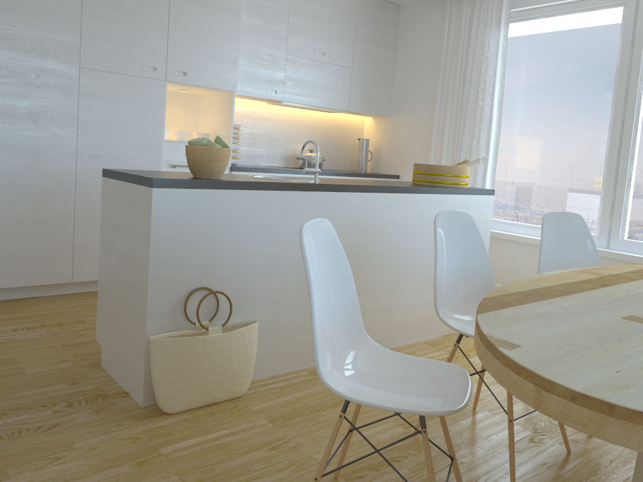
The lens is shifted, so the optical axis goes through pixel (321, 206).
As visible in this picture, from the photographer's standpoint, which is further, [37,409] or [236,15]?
[236,15]

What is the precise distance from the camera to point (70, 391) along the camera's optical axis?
7.85ft

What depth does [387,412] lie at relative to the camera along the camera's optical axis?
242 cm

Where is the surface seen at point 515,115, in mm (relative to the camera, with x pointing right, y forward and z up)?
(1701, 4865, 795)

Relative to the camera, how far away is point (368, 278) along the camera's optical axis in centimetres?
307

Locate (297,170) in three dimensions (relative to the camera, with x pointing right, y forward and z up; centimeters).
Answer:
(-21, 493, 32)

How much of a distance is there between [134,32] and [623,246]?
153 inches

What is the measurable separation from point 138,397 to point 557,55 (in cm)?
407

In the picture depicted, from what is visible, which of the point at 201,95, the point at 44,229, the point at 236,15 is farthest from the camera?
the point at 201,95

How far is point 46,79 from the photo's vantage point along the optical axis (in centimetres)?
356

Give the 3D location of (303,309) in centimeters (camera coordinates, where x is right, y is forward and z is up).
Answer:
(-9, 279, -52)

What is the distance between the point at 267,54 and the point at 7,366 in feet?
10.5

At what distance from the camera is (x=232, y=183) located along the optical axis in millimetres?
2446

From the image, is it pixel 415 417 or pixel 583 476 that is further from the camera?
pixel 415 417

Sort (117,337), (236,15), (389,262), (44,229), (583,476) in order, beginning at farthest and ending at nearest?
(236,15) → (44,229) → (389,262) → (117,337) → (583,476)

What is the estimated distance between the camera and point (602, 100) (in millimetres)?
4299

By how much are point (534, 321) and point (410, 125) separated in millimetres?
4471

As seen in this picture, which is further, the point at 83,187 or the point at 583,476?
the point at 83,187

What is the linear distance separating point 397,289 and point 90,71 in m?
2.47

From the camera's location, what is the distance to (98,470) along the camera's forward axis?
1.84m

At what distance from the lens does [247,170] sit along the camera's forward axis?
4.59 meters

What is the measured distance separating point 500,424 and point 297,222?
4.17 ft

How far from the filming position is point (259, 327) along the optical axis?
2.63 metres
